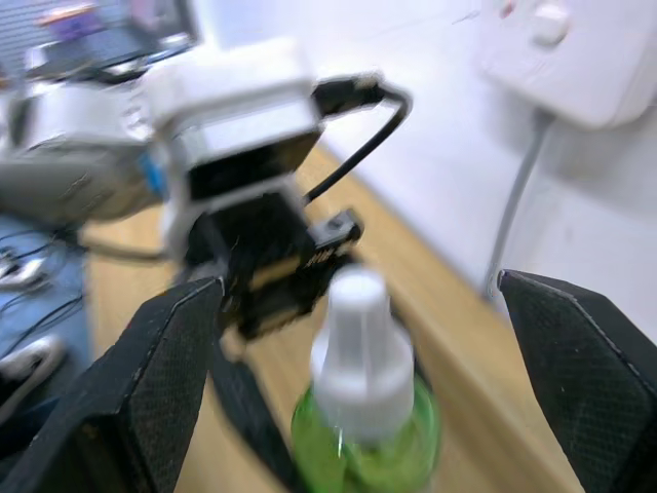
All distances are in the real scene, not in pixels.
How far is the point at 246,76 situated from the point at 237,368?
85 mm

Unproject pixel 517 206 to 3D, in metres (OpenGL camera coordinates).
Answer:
(0.127, 0.026, -0.267)

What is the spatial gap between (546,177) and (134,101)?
0.762 feet

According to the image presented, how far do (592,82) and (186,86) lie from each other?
16.7 centimetres

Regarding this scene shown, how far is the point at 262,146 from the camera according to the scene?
0.11 meters

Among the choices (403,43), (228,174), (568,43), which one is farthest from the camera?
(403,43)

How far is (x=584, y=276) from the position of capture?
24.0cm

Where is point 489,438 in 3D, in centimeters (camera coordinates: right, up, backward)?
(9.7, -11.6, -23.9)

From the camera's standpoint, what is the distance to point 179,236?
0.16 metres

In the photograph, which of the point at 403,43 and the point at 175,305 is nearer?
the point at 175,305

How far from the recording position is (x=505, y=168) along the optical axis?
0.868ft

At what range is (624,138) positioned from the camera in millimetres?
189

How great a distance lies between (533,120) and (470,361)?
16.0 centimetres

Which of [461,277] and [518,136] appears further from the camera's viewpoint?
[461,277]

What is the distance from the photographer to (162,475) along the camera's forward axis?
6.6 centimetres

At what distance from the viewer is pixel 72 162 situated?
183mm

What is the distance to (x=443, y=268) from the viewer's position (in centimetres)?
33.7

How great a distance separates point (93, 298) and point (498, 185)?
0.34 m

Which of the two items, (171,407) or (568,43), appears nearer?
(171,407)

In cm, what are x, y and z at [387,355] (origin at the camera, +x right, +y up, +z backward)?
(1.4, -2.6, -9.4)

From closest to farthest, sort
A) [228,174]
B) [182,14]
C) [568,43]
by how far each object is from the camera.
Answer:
[228,174], [568,43], [182,14]

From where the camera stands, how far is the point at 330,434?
104 millimetres

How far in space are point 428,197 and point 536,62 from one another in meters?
0.18
